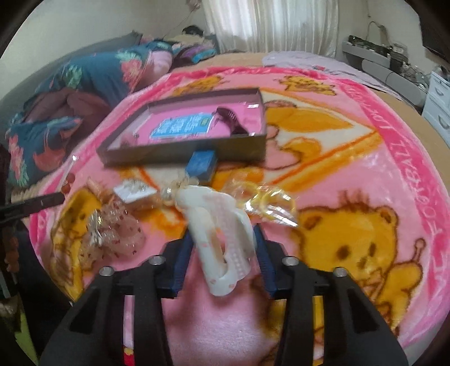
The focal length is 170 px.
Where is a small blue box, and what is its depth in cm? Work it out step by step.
Location: (202, 164)
Edge pixels: (190, 158), (214, 171)
Apparent size = sqrt((214 - 190)^2 + (171 - 158)^2) = 27 px
Actual size ≈ 3.4 cm
Distance = focal length * actual size / apparent size = 170 * 3.4 / 27 = 21.4 cm
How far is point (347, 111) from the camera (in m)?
0.306
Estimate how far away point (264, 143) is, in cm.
20.9
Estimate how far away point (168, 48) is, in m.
0.921
